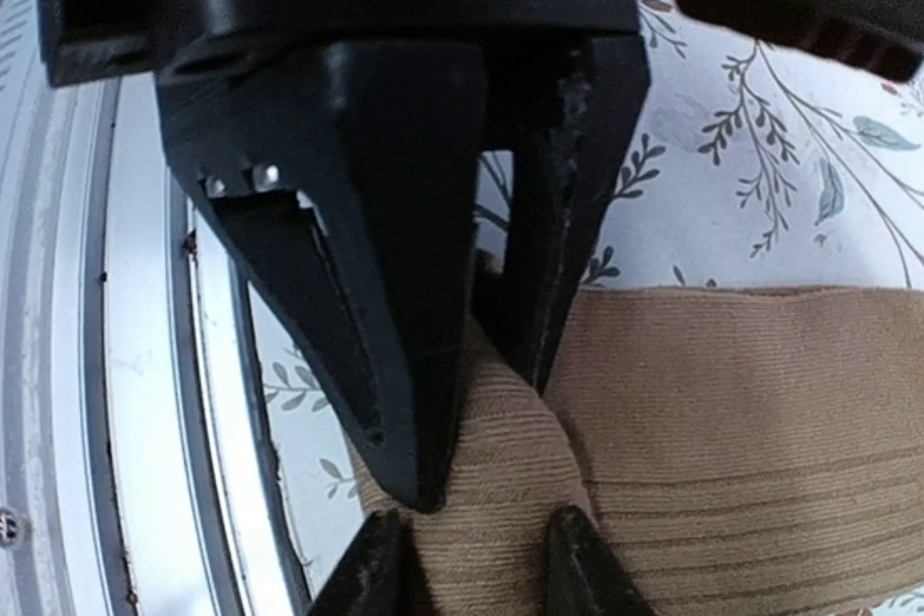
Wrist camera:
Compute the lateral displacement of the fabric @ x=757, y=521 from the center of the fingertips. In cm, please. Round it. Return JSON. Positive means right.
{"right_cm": 6}
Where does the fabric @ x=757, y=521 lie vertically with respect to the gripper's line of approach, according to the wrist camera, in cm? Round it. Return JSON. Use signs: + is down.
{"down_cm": 1}
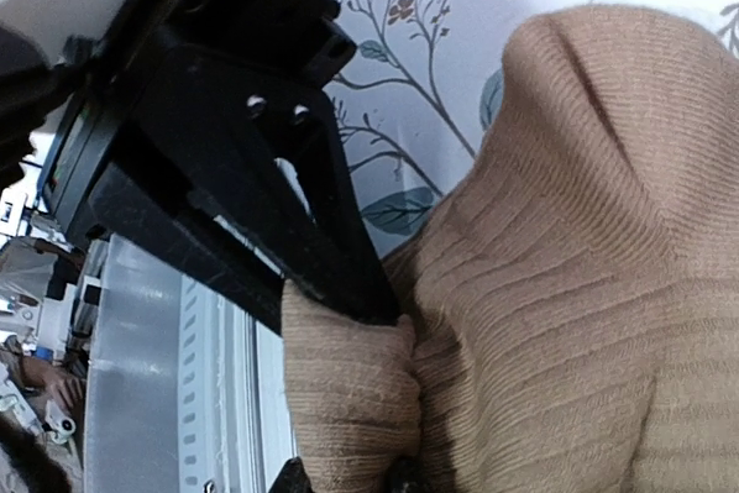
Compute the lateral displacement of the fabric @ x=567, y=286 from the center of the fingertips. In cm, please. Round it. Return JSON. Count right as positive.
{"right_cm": 4}
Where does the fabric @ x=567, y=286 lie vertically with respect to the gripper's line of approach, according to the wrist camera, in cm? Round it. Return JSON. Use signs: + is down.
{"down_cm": -5}
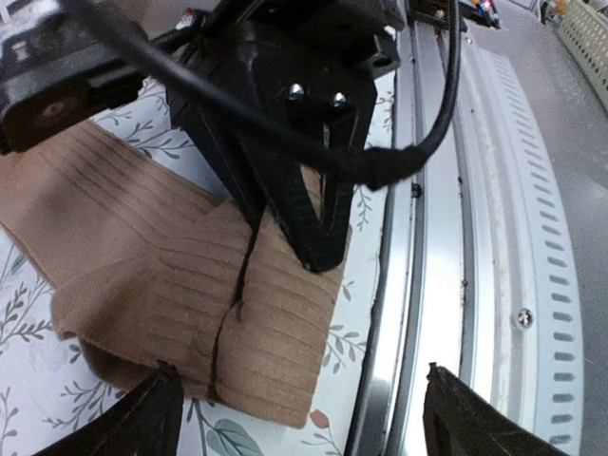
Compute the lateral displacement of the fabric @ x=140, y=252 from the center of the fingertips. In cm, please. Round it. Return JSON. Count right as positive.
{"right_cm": -7}
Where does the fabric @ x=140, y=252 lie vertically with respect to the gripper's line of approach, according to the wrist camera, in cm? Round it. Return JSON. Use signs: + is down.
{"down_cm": -2}
